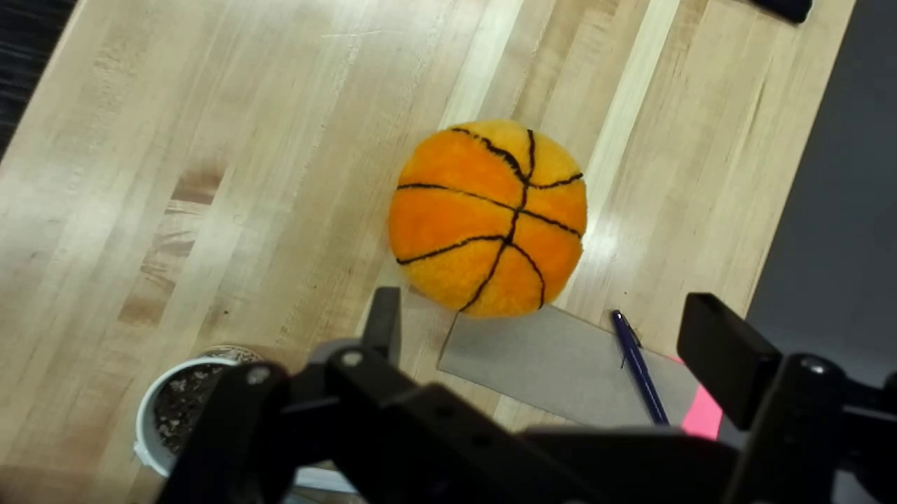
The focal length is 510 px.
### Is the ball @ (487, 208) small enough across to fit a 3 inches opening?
no

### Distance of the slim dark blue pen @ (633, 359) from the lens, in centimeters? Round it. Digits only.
43

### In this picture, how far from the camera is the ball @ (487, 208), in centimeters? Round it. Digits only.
31

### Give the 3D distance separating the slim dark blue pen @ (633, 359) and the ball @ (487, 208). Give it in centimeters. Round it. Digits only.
21

